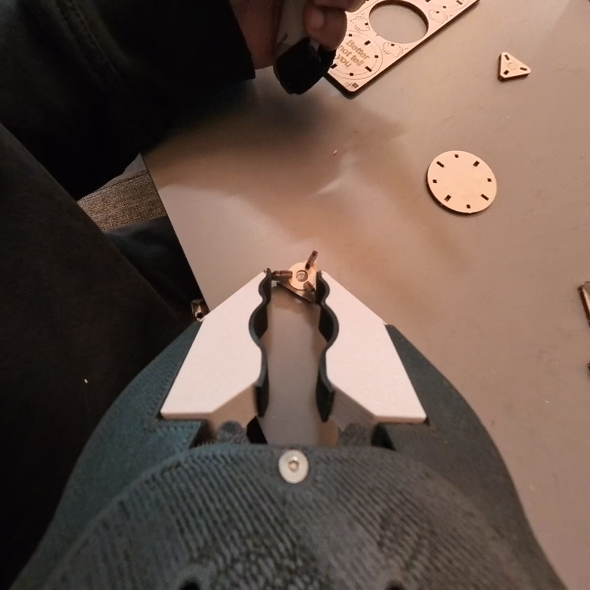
what is distance between the surface at [72, 491] and the surface at [575, 537] About 9.6 inches.
Is the surface at [295, 301] nearer the camera than the small wooden triangle located at [512, 67] is? Return a boolean. True
Which is closest to the camera between the cut-out wooden sheet located at [399, 35] and the grey table located at [383, 287]? The grey table.
Which is the more faraway one, the surface at [132, 100] or the surface at [458, 132]? The surface at [458, 132].
Compute the depth of the surface at [72, 491] in camera coordinates. About 1.9 inches.
The small wooden triangle located at [512, 67] from the cut-out wooden sheet located at [399, 35], distance? About 4.0 inches.
Tell me: the surface at [405, 121] or the surface at [575, 537], which is nearer the camera? The surface at [575, 537].
The surface at [295, 301] from the grey table located at [383, 287], distance? About 2.4 inches.
